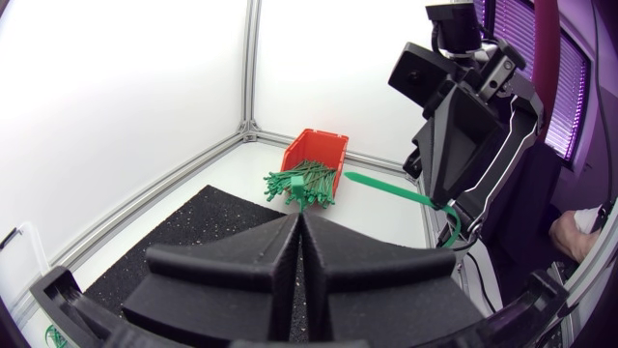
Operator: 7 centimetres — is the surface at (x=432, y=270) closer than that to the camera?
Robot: yes
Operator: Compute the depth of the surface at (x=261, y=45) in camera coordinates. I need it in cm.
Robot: about 75.0 centimetres
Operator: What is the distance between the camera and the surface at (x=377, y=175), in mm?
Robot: about 725 millimetres
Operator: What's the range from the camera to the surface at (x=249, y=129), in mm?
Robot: about 873 millimetres
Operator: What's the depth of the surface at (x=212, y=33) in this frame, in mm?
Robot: about 566 millimetres
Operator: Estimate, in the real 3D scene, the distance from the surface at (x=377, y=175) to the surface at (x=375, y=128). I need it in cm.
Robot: about 16.6 centimetres
